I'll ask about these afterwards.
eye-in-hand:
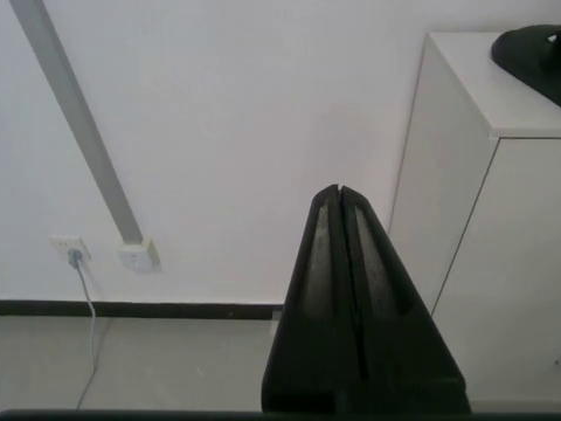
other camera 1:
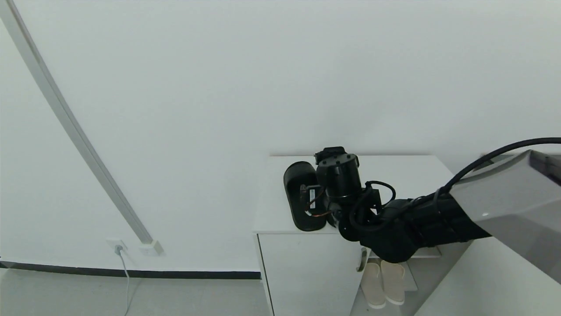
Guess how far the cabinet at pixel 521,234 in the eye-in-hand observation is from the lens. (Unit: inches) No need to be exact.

14 in

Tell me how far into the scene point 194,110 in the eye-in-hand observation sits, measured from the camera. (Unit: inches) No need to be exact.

22 in

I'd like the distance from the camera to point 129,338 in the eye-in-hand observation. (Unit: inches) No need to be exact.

35 in

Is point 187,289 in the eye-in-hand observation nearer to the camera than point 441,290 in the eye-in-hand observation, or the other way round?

point 441,290 in the eye-in-hand observation

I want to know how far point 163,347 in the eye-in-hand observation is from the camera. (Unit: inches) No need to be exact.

34 in

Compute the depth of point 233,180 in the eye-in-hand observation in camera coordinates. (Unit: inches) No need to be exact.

25 in

